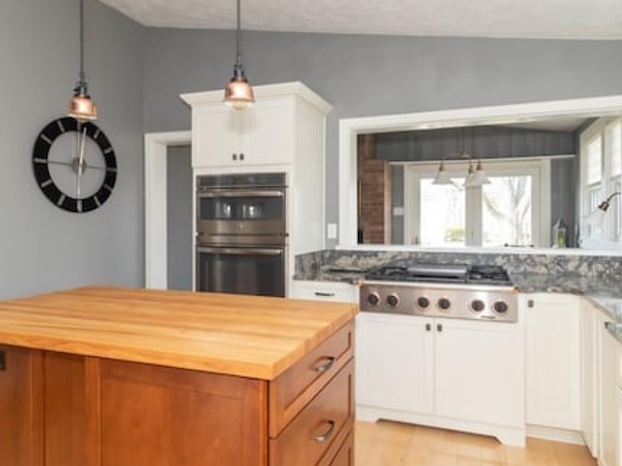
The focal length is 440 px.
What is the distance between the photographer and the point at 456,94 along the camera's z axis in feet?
10.3

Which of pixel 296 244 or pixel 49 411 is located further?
pixel 296 244

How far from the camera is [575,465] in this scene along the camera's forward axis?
89.9 inches

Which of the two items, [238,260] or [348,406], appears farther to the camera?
[238,260]

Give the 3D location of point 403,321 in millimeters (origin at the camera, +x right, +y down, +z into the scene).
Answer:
(568, 539, 2687)

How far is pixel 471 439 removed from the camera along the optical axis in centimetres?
258

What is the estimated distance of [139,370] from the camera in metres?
1.32

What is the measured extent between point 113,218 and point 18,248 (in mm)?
839

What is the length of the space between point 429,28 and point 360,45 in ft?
1.85

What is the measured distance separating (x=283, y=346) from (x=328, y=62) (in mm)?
2808

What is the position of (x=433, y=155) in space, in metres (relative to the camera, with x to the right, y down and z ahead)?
(1.41, -0.89, 5.01)

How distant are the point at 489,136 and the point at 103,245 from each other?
4.02 m

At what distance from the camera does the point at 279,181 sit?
3.05 meters

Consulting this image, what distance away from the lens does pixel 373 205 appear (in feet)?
16.0

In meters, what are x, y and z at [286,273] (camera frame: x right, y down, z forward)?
(-0.16, 0.28, 3.05)

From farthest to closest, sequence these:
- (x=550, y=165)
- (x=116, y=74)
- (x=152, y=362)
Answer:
(x=550, y=165) → (x=116, y=74) → (x=152, y=362)

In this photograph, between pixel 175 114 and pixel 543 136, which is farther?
pixel 543 136

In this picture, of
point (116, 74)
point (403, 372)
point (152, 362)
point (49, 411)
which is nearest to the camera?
point (152, 362)

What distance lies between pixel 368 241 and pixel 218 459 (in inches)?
148

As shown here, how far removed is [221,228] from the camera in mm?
3203

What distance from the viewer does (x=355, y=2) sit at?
2809 millimetres

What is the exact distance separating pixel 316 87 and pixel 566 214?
3103 millimetres

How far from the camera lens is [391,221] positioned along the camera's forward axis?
17.1 feet
